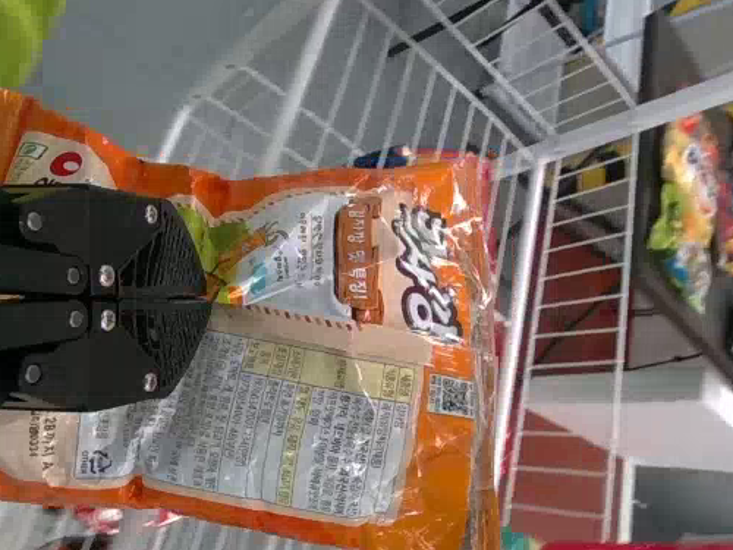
Find the distance between pixel 257,508 and the camera.
A. 9.9 centimeters
B. 19.1 centimeters
=> B
Pixel 257,508 to pixel 710,220, how far?
A. 270.3 centimeters
B. 1217.8 centimeters
C. 573.7 centimeters
D. 127.3 centimeters
=> D
Any idea how far pixel 689,157 is from pixel 257,317?
A. 125.0 centimeters
B. 186.4 centimeters
C. 277.8 centimeters
=> A
What's the z-distance of pixel 710,220 from the camera?
A. 118.7 centimeters
B. 235.4 centimeters
C. 59.9 centimeters
D. 466.6 centimeters
=> A
How far away does pixel 326,367 sit from the point where this was shot?
A. 41.7 centimeters
B. 91.0 centimeters
C. 19.1 centimeters
D. 8.8 centimeters
=> C
Pixel 257,317 vs pixel 656,182, which is nearer the lens?
A. pixel 257,317
B. pixel 656,182
=> A
Okay, pixel 257,459 versus pixel 689,157: which one's closer to the camera?
A. pixel 257,459
B. pixel 689,157
=> A
